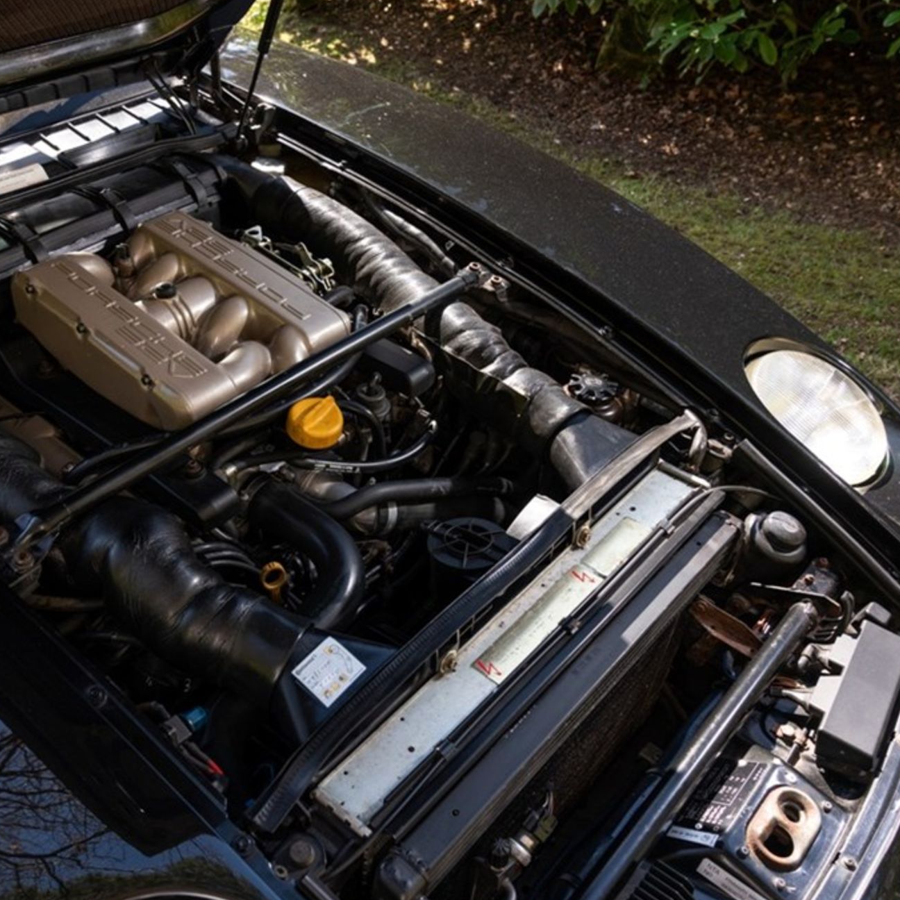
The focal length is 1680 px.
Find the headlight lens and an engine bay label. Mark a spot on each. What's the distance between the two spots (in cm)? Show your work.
Headlight lens: pixel (822, 412), depth ≈ 194.3 cm
Engine bay label: pixel (719, 798), depth ≈ 162.8 cm
Difference across the image ≈ 42.8 cm
Depth difference = 194.3 − 162.8 = 31.5 cm
Distance = √(difference across the image² + depth difference²) = √(42.8² + 31.5²) = 53.1 cm
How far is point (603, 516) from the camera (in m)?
1.773
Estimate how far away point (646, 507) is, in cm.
179.1
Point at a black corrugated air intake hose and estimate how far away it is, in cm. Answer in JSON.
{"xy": [99, 542], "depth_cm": 164.7}
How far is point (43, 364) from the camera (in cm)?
192.2
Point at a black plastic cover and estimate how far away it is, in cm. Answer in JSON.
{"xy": [863, 703], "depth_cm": 166.9}
